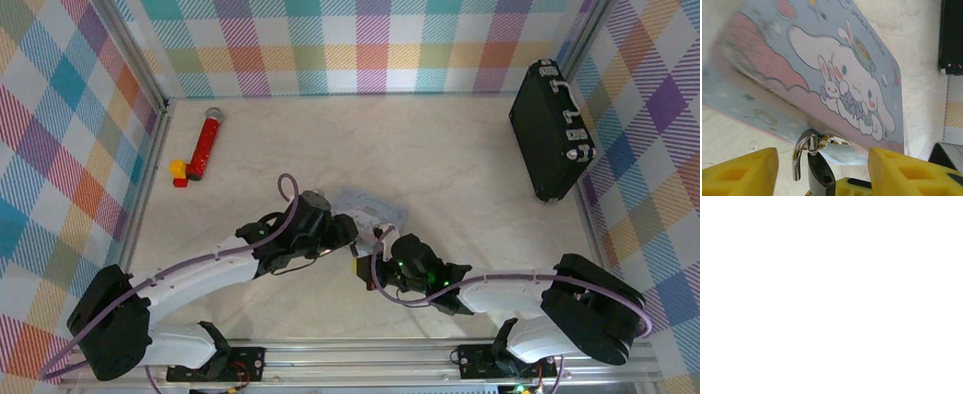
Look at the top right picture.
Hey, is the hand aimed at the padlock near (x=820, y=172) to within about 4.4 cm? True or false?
true

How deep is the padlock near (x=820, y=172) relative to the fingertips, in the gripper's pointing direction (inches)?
0.4 in.

